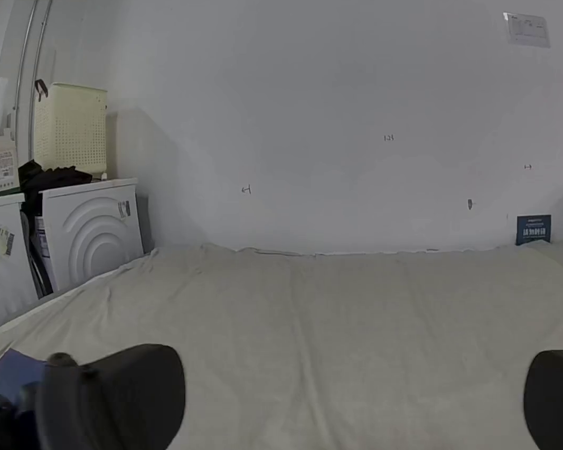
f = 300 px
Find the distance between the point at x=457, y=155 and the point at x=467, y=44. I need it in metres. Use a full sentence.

As the crow flies, the point at x=457, y=155 to the point at x=467, y=44 is 0.493m.

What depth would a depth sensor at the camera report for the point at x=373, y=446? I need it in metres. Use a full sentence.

The point at x=373, y=446 sits 0.308m from the camera.

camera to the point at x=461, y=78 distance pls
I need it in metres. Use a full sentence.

Relative to the camera, the point at x=461, y=78 sits at a depth of 0.957m.

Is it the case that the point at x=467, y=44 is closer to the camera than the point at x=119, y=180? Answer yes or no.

Yes.

